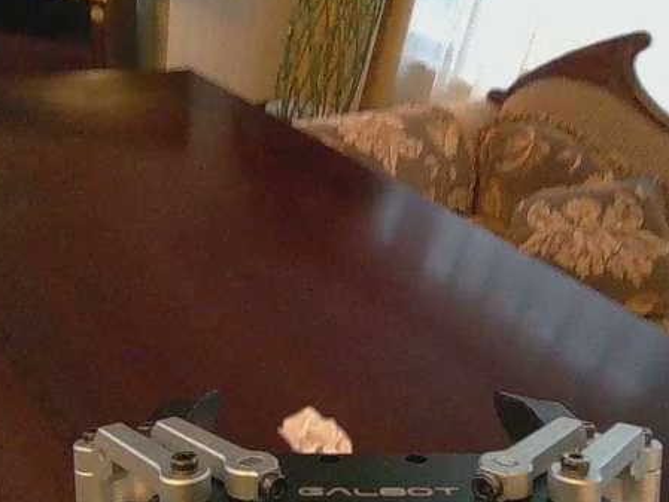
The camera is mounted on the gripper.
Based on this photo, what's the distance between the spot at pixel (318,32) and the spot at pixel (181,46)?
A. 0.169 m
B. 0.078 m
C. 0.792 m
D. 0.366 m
C
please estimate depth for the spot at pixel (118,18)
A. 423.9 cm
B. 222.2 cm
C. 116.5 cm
B
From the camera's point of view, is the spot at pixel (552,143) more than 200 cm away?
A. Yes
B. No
B
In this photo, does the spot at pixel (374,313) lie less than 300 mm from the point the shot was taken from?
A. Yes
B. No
B
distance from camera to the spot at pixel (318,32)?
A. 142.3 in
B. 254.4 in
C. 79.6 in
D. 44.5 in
C
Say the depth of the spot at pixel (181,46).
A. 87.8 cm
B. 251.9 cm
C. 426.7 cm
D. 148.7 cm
B
